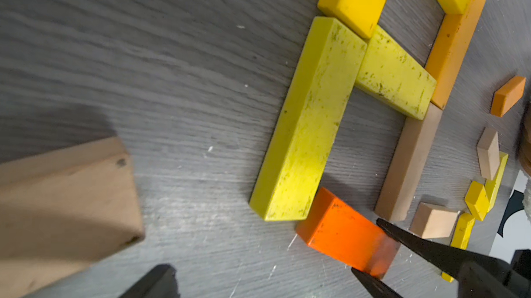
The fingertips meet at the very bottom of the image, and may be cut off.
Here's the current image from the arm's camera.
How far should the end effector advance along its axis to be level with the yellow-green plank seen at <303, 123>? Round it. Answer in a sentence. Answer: For the fingertips to be even with the yellow-green plank seen at <303, 123>, the arm must advance 0.05 metres.
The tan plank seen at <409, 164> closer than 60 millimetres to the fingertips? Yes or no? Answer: no
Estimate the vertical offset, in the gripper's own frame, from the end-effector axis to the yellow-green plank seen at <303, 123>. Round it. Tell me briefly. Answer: Shift 0.03 metres up.
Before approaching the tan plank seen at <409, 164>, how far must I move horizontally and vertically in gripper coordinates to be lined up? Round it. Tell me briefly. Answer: You'd move 0.07 metres right and 0.04 metres down.
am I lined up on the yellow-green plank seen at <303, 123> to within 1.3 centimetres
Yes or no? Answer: no
